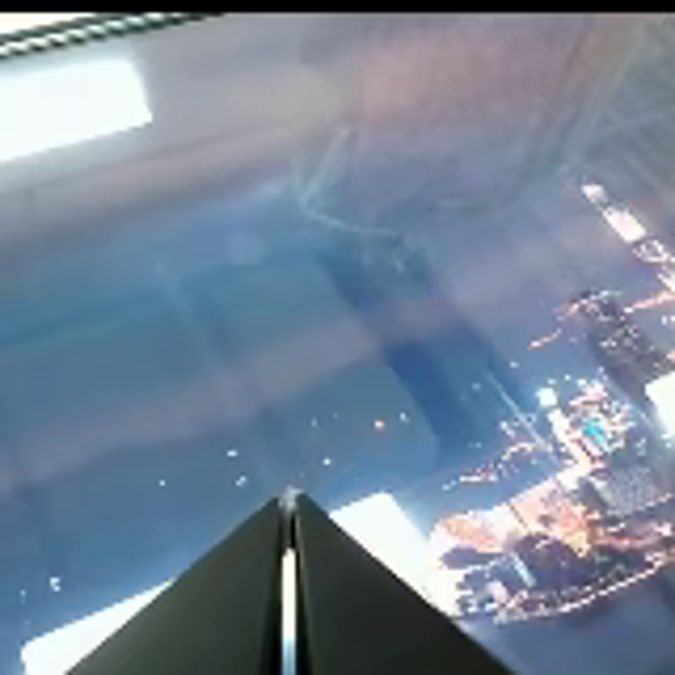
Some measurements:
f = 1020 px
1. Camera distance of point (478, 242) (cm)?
78.9 cm
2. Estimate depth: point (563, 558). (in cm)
63.0 cm
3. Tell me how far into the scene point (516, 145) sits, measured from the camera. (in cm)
86.8 cm
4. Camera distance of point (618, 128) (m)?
0.901 m
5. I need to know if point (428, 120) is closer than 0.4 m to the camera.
no
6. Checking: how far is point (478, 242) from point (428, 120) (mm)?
141 mm
